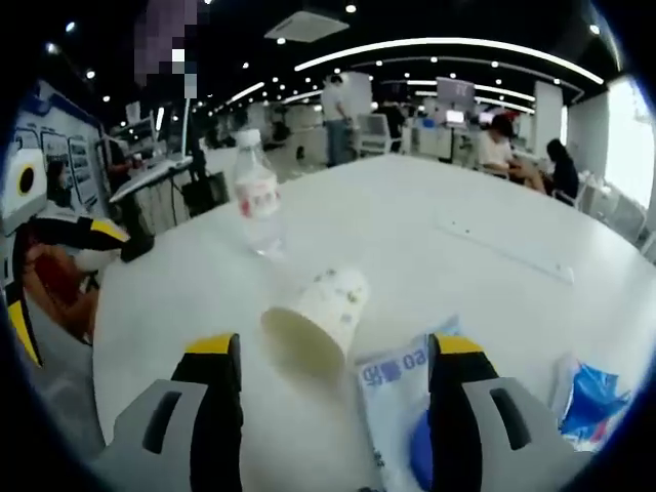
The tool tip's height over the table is 0.06 metres.
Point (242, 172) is 0.12 metres above the table.
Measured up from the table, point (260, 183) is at 0.11 metres.
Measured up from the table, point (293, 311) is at 0.07 metres.
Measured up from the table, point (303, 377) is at 0.00 metres.
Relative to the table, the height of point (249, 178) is 0.11 metres.
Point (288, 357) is 0.00 metres above the table.
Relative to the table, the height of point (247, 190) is 0.10 metres.
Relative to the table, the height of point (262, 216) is 0.06 metres.
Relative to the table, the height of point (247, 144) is 0.16 metres.
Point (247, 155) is 0.14 metres above the table.
